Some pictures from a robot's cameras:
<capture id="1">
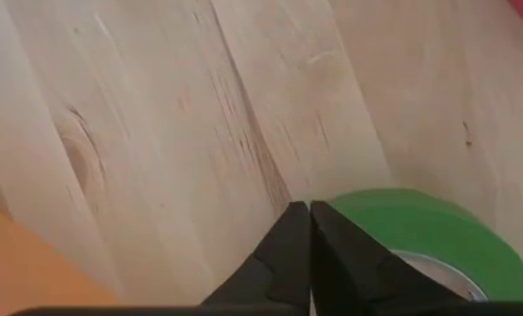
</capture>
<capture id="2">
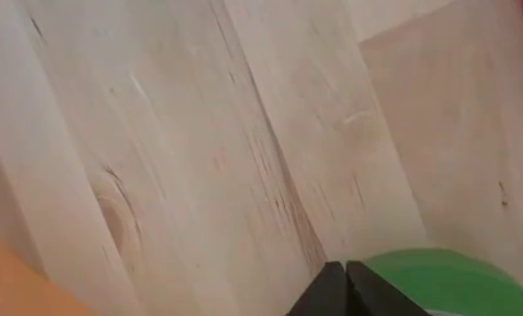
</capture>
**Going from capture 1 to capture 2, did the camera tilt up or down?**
Up.

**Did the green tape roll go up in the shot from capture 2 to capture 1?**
Yes.

